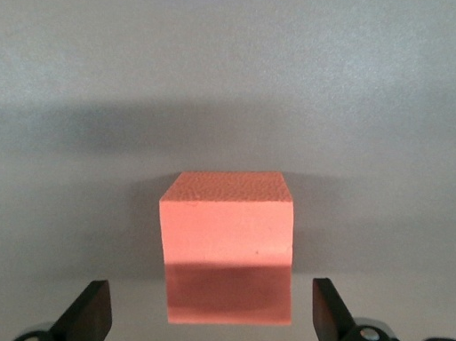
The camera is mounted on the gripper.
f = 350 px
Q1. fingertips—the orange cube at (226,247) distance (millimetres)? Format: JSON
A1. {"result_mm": 24}

